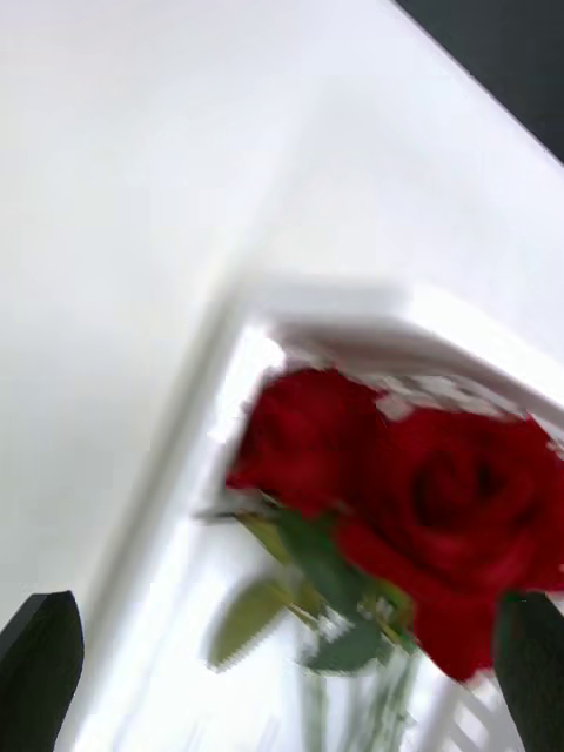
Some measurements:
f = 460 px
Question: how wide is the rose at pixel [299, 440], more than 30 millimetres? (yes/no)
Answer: Yes

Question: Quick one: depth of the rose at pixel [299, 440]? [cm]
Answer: 19.8 centimetres or so.

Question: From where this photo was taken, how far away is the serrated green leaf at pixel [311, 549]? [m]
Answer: I'd say 0.216 metres.

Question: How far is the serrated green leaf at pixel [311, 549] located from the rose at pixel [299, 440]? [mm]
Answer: About 57 millimetres, straight-line.

